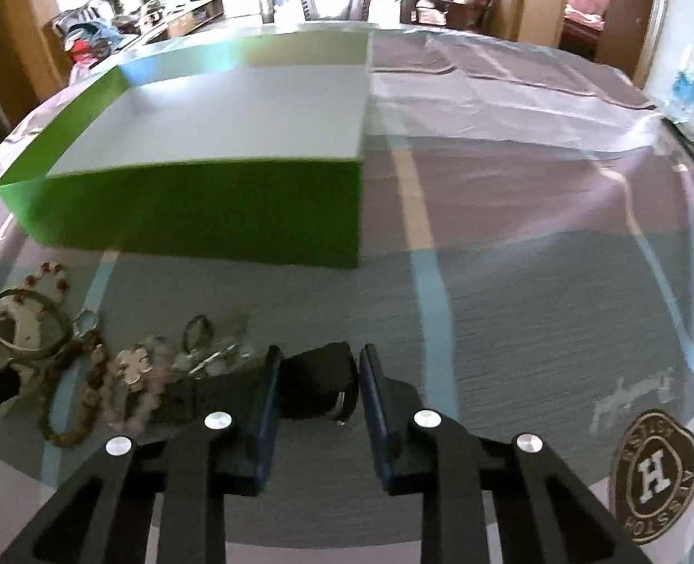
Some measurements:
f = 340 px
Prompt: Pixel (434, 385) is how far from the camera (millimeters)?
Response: Looks like 155mm.

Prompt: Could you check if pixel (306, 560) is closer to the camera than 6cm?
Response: No.

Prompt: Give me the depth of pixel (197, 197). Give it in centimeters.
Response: Estimated at 15.0cm.

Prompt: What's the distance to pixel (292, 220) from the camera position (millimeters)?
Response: Close to 161mm.

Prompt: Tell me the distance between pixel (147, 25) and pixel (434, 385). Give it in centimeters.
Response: It comes to 379.3cm.

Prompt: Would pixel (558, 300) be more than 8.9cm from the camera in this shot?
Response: Yes.

